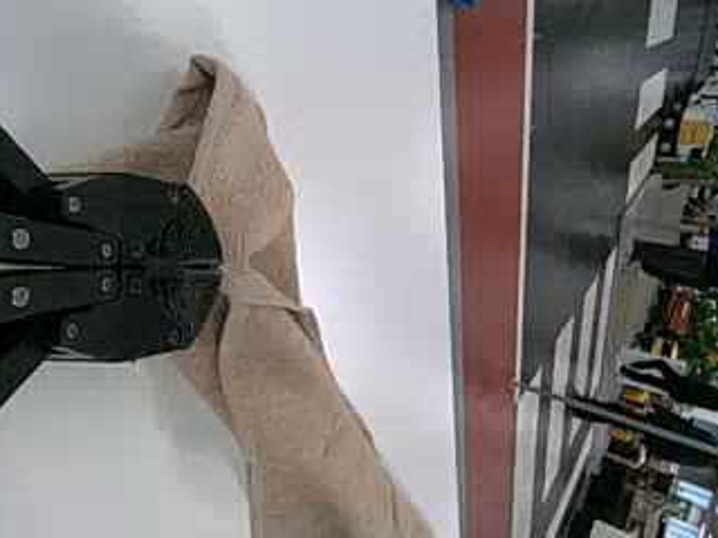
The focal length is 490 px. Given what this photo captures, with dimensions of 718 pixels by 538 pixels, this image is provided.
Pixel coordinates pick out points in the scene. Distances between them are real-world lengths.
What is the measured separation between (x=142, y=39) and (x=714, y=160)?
9.22 meters

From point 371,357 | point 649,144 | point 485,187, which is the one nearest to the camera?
point 371,357

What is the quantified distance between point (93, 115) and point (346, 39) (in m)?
0.21

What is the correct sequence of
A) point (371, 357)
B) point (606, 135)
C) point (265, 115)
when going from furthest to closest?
point (606, 135) → point (371, 357) → point (265, 115)

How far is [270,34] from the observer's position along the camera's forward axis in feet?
1.12

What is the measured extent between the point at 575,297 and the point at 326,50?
489.5 centimetres

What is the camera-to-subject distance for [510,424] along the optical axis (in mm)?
3770

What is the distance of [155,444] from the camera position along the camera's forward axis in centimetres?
34.8

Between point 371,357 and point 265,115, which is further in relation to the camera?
point 371,357

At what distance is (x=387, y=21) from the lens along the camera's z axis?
1.380 ft

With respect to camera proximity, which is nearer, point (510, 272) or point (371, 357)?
point (371, 357)

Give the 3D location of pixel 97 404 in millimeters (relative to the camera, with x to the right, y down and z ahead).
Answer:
(-164, 85, 313)

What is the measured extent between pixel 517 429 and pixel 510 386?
0.61m

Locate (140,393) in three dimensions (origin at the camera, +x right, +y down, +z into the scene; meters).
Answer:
(-0.147, 0.084, 0.334)

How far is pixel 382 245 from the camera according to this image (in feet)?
1.58

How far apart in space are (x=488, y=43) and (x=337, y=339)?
2225mm

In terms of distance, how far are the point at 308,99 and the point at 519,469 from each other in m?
4.58

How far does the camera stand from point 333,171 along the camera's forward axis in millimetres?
413

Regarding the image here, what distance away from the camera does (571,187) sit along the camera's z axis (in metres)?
3.88

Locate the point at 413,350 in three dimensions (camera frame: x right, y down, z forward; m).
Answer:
(0.064, 0.095, 0.562)

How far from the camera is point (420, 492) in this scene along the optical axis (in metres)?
0.65

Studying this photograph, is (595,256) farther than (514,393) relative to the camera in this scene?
Yes

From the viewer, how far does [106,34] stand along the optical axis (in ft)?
0.89
